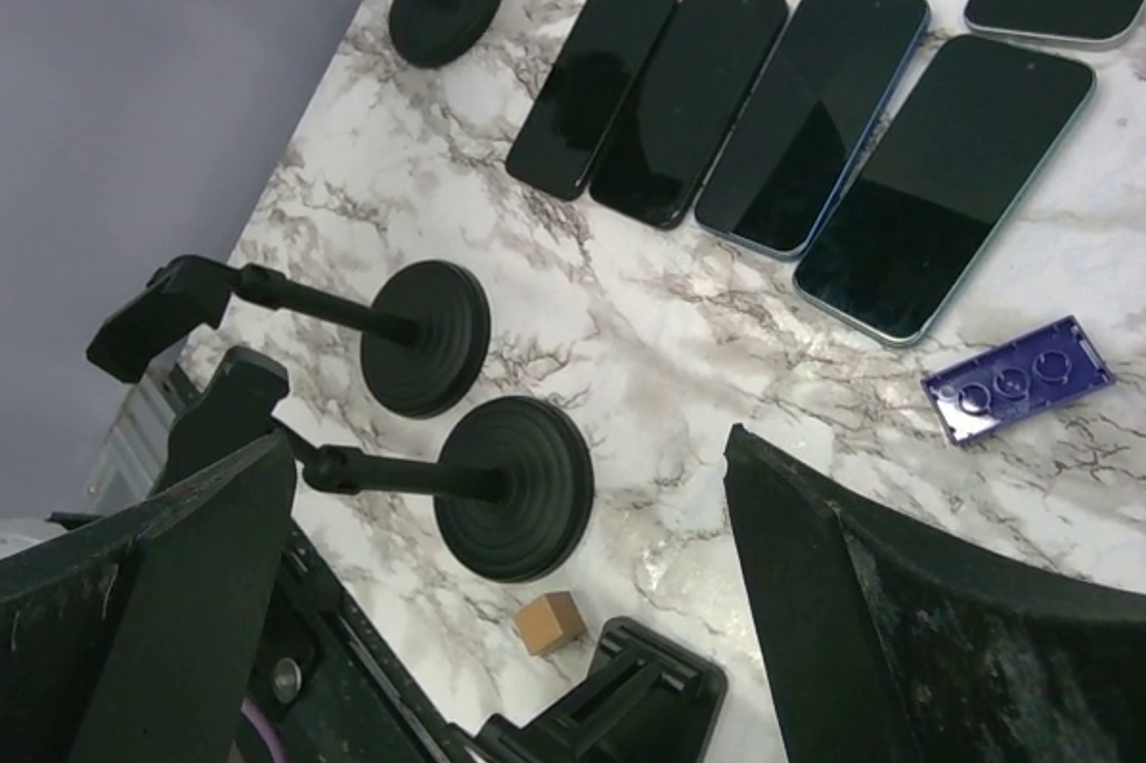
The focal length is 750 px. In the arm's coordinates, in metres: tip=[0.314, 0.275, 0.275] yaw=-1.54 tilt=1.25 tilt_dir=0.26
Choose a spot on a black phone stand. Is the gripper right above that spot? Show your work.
Black phone stand: pixel (651, 708)
Where the gripper would land: (835, 528)
Offset right in the image: about -0.098 m
Offset up in the image: about -0.084 m
Image right, in the arm's axes = (cos(yaw), sin(yaw)) = (cos(-1.54), sin(-1.54)) = (0.031, -1.000)
Image up, in the arm's axes = (-sin(yaw), cos(yaw)) = (1.000, 0.031)
Move = offset right * image right + offset up * image up = -0.098 * (0.031, -1.000) + (-0.084) * (1.000, 0.031) = (-0.087, 0.095) m
Target = tip + move = (0.314, 0.275) + (-0.087, 0.095) = (0.227, 0.370) m
Distance to move = sqrt((-0.087)^2 + 0.095^2) = 0.129 m
Lined up (within 0.02 m)? 0.129 >= 0.02, so no
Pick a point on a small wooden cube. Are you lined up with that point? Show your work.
Small wooden cube: pixel (548, 622)
Where the gripper would land: (835, 528)
Offset right in the image: about -0.149 m
Offset up in the image: about -0.043 m
Image right, in the arm's axes = (cos(yaw), sin(yaw)) = (cos(-1.54), sin(-1.54)) = (0.031, -1.000)
Image up, in the arm's axes = (-sin(yaw), cos(yaw)) = (1.000, 0.031)
Move = offset right * image right + offset up * image up = -0.149 * (0.031, -1.000) + (-0.043) * (1.000, 0.031) = (-0.048, 0.148) m
Target = tip + move = (0.314, 0.275) + (-0.048, 0.148) = (0.266, 0.423) m
Distance to move = sqrt((-0.048)^2 + 0.148^2) = 0.156 m
Lined up (within 0.02 m)? 0.156 >= 0.02, so no
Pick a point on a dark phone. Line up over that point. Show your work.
Dark phone: pixel (706, 64)
Where the gripper would land: (835, 528)
Offset right in the image: about -0.036 m
Offset up in the image: about 0.266 m
Image right, in the arm's axes = (cos(yaw), sin(yaw)) = (cos(-1.54), sin(-1.54)) = (0.031, -1.000)
Image up, in the arm's axes = (-sin(yaw), cos(yaw)) = (1.000, 0.031)
Move = offset right * image right + offset up * image up = -0.036 * (0.031, -1.000) + 0.266 * (1.000, 0.031) = (0.265, 0.044) m
Target = tip + move = (0.314, 0.275) + (0.265, 0.044) = (0.579, 0.319) m
Distance to move = sqrt(0.265^2 + 0.044^2) = 0.269 m
Lined up before moving (within 0.02 m)? 0.269 >= 0.02, so no
